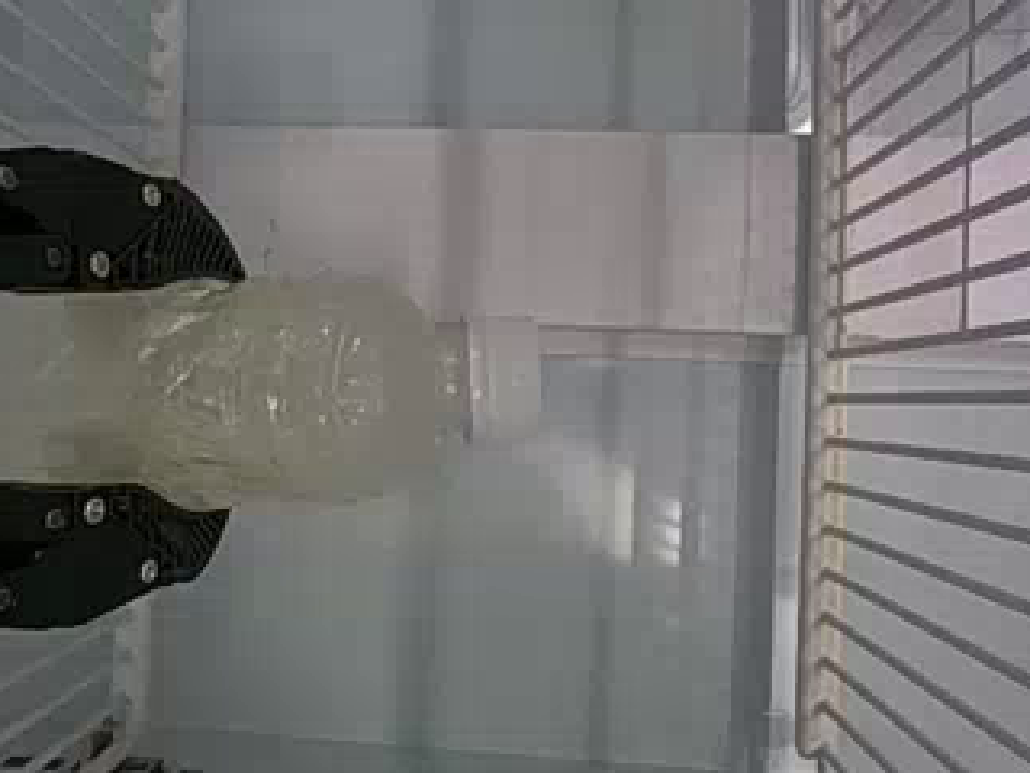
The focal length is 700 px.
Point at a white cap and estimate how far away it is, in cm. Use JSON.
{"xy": [500, 336], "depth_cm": 16.3}
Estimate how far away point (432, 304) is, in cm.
29.7
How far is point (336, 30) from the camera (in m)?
0.313
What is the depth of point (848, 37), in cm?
27.4
